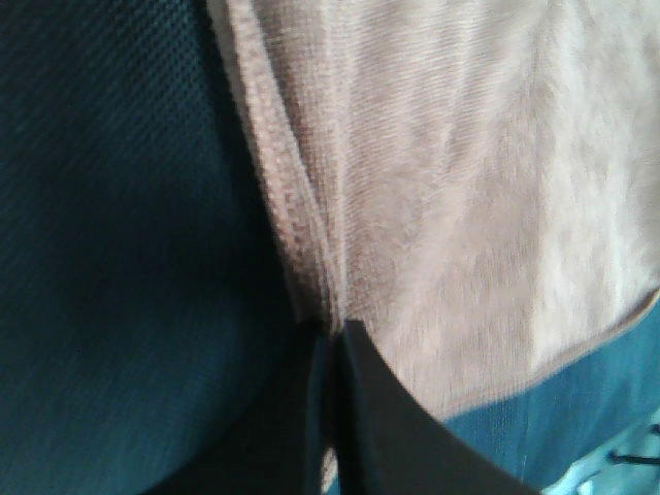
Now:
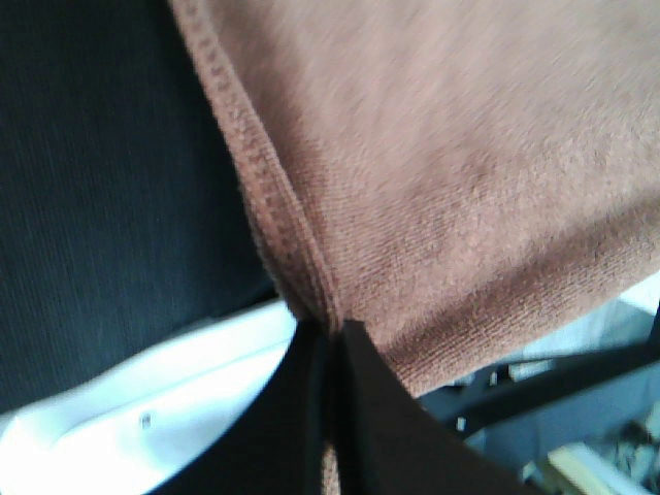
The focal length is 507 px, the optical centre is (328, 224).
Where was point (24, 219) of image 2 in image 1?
out of view
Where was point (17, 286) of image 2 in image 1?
out of view
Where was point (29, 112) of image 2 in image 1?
out of view
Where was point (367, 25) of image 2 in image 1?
hidden
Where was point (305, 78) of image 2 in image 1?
out of view
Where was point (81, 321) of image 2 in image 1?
out of view
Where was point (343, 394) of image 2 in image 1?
on the gripper
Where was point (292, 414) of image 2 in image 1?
on the gripper
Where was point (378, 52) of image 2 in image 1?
hidden
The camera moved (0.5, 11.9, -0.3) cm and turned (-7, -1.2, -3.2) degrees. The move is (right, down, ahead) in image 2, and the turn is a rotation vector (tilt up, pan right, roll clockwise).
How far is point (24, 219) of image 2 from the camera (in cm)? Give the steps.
In image 1: out of view, so can't triangulate
Depth ≈ 14.7 cm
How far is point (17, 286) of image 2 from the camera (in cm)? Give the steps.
In image 1: out of view, so can't triangulate
Depth ≈ 15.2 cm
